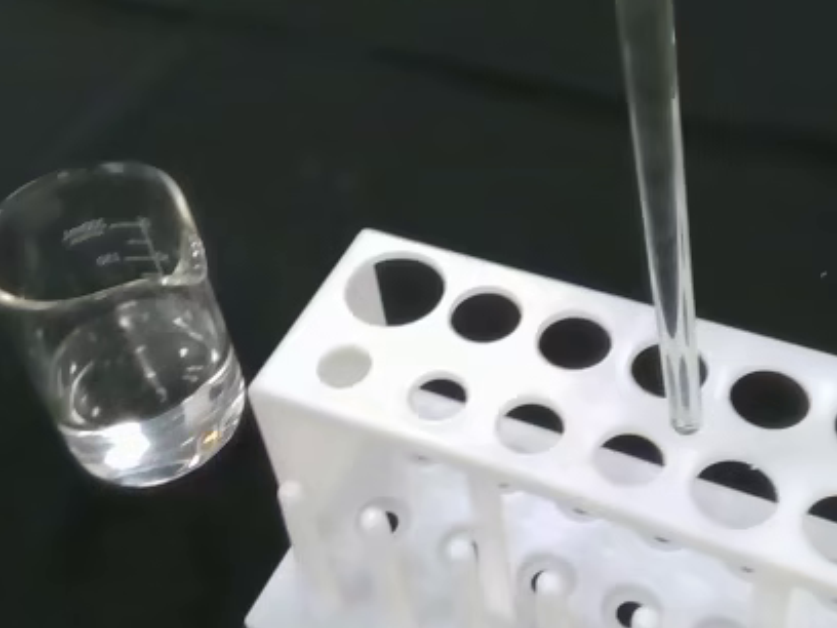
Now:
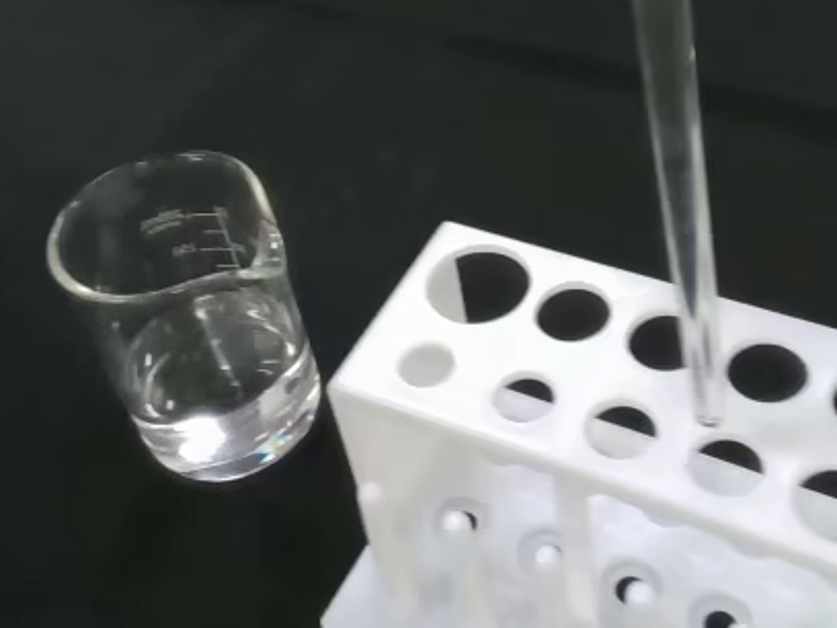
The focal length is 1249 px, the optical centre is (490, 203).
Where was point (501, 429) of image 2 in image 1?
[416, 428]
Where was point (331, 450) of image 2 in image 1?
[254, 452]
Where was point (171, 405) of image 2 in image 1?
[96, 411]
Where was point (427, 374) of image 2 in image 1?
[345, 375]
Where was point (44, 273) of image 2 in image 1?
out of view
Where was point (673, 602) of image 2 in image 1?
[587, 594]
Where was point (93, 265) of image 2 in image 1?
[16, 274]
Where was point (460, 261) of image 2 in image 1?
[378, 267]
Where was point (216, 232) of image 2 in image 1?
[140, 242]
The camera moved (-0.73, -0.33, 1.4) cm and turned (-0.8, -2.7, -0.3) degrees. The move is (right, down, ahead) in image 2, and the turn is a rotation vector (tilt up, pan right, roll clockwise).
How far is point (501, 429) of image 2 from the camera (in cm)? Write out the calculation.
Match in image 1: (416, 428)
Lens distortion: small
With the camera's turn undone = (416, 428) rotated by (0.8, 2.7, 0.3) degrees = (474, 409)
Parallax in x = 474 - 501 = -27 px
Pixels from centre = 474 - 490 = -16 px
Depth = (focal length * move right - pixels from centre * move ahead) / parallax = (1249 * (-0.73) - (-16) * 1.4) / (-27) = (-911.77 - (-22.4)) / (-27) = -889.37 / (-27) = 32.9 cm
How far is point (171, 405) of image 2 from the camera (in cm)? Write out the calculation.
Match in image 1: (96, 411)
Lens distortion: small
With the camera's turn undone = (96, 411) rotated by (0.8, 2.7, 0.3) degrees = (160, 389)
Parallax in y = 389 - 405 = -16 px
Pixels from centre = 389 - 203 = 186 px
Depth = (focal length * move down - pixels from centre * move ahead) / parallax = (1249 * (-0.33) - 186 * 1.4) / (-16) = (-412.17 - 260.4) / (-16) = -672.57 / (-16) = 42.0 cm
